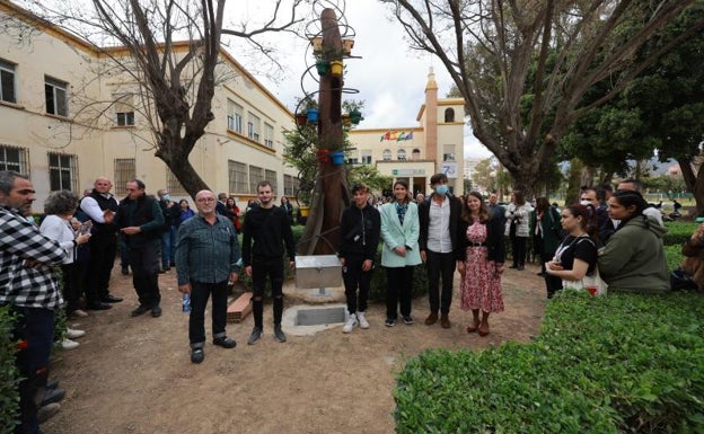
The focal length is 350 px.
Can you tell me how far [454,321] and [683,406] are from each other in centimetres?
337

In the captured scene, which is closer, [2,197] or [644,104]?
[2,197]

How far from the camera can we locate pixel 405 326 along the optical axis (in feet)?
15.5

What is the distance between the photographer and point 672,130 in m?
12.8

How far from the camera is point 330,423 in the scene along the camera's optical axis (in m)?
2.76

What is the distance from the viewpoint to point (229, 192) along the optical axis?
17281mm

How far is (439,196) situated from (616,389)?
3.15 meters

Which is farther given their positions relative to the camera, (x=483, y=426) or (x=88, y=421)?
(x=88, y=421)

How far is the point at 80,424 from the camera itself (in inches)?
111

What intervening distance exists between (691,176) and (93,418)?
22.7 meters

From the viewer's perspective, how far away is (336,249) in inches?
251

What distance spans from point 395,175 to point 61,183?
23070 millimetres

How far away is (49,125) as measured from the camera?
13484mm

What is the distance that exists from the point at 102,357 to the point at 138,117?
15.0 meters

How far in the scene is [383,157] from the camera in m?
36.5

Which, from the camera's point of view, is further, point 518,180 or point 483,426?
point 518,180

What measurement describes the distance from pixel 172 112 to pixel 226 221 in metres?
5.41

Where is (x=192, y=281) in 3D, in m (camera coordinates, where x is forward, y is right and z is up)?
(3.89, -1.79, -0.72)

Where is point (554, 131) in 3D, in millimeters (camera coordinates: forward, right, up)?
(8547, 4993, 2114)

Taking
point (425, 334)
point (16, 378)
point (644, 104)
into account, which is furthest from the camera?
point (644, 104)

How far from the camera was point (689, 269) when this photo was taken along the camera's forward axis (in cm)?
319

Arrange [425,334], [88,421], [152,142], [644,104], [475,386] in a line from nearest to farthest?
[475,386], [88,421], [425,334], [644,104], [152,142]

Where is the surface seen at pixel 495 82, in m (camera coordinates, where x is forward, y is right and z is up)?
(14.81, 6.15, 5.74)
